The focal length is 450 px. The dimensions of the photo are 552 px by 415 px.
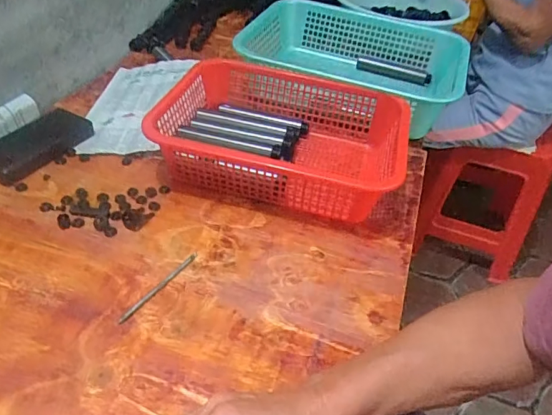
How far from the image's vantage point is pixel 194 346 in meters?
0.453

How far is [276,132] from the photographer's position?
2.158 feet

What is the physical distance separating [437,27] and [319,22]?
22.5cm

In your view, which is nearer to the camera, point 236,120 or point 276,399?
point 276,399

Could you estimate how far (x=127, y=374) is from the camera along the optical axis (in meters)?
0.425

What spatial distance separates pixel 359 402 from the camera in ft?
1.204

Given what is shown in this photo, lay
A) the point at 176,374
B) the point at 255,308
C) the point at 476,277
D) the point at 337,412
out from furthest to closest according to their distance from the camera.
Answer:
1. the point at 476,277
2. the point at 255,308
3. the point at 176,374
4. the point at 337,412

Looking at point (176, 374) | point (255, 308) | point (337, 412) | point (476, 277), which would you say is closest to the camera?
point (337, 412)

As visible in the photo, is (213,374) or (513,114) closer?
(213,374)

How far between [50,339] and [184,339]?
0.129 m

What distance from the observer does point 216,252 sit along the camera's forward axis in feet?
1.781

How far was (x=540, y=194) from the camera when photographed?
119.9 centimetres

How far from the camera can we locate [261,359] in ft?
1.467

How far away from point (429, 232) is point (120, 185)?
955 millimetres

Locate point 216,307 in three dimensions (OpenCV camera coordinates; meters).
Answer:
(-0.063, 0.107, 0.487)

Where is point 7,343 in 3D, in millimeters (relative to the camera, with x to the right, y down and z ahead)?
(-258, 130, 437)

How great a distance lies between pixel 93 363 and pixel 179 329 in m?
0.085

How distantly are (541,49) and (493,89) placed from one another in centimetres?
11.8

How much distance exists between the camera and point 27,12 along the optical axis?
64.6cm

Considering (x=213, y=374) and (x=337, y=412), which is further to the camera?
(x=213, y=374)

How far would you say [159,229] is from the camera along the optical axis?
1.840 feet

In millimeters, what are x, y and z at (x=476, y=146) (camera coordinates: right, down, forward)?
(482, -147, 1092)

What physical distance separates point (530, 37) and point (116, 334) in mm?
958
